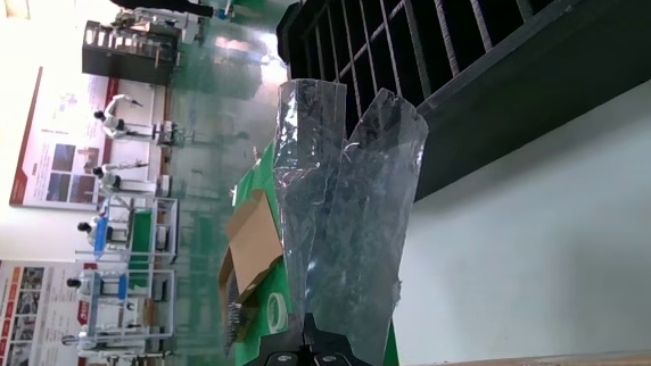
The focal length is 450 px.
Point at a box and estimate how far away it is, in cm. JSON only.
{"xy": [255, 247], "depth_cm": 120.1}
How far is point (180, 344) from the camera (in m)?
5.684
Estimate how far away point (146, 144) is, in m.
7.899
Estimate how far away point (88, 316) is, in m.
6.218
